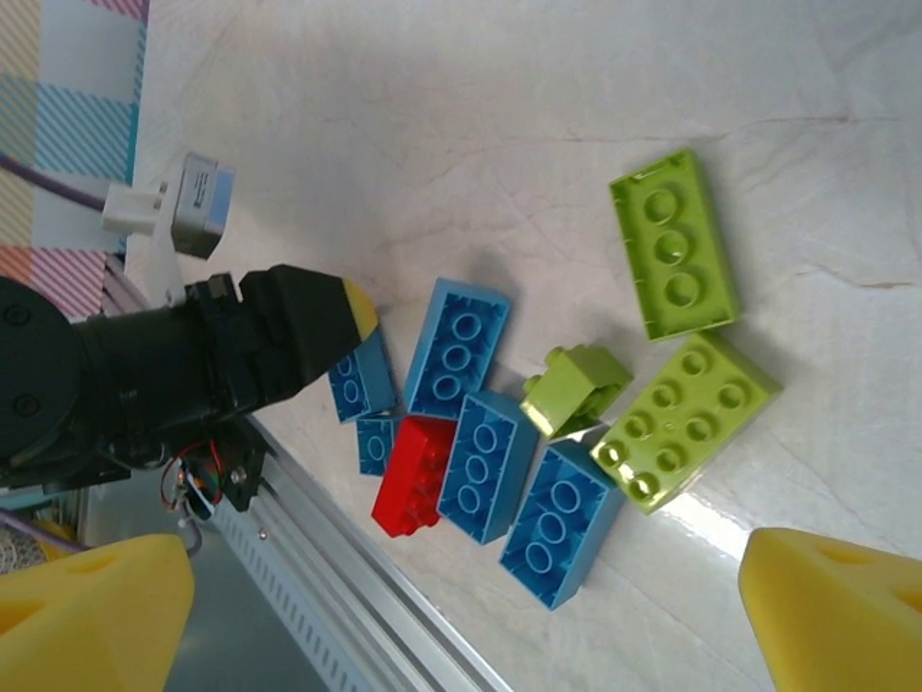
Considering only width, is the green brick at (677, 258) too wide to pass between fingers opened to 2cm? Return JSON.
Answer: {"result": true}
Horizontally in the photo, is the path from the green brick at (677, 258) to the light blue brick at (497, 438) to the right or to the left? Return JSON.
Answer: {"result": "left"}
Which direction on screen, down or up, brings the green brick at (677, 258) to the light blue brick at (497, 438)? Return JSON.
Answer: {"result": "down"}
